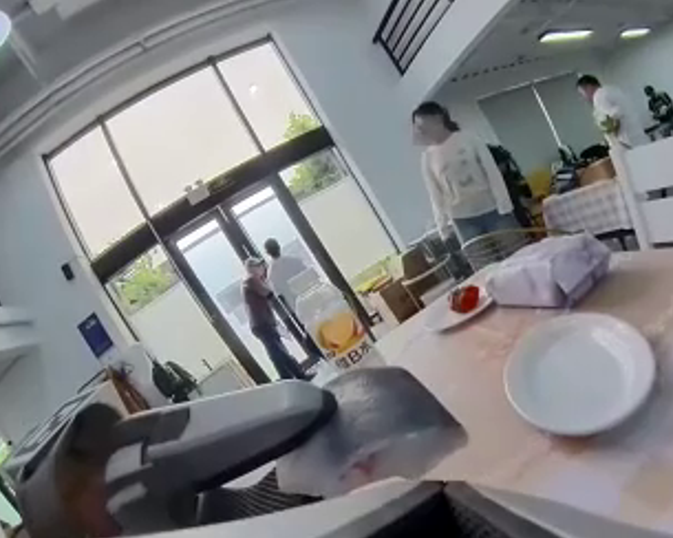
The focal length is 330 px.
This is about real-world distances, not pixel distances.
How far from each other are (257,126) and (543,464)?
4.712 m

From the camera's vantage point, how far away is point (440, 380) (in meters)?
0.364

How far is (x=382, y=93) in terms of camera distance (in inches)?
167.66

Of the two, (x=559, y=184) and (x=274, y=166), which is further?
(x=274, y=166)

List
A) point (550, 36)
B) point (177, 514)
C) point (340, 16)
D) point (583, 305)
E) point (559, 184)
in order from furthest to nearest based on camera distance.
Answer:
point (340, 16), point (550, 36), point (559, 184), point (583, 305), point (177, 514)

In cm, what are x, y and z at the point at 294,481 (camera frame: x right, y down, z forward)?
(-2.1, 8.5, 12.4)

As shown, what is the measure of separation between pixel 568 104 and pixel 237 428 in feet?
20.302

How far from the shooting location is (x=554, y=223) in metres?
1.610

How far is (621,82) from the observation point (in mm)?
3676

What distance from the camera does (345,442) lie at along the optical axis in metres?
0.116

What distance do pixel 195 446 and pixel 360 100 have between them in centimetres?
468.5

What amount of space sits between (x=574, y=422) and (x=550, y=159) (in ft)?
18.345

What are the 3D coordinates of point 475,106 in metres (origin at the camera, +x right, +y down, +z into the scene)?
(1.873, -2.435, 4.397)

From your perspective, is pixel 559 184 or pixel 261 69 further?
pixel 261 69

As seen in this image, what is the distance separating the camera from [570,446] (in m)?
0.161

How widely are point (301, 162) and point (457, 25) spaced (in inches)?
94.57

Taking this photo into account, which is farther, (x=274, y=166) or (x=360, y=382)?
(x=274, y=166)

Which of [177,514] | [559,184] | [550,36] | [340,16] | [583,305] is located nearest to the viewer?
[177,514]

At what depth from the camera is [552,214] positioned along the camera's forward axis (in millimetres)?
1595

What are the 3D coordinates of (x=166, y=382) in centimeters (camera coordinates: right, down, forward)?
(-184.3, 112.8, 345.3)

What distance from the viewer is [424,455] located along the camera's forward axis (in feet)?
0.349

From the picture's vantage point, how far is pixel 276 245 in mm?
3978

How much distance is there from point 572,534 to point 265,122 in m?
4.785
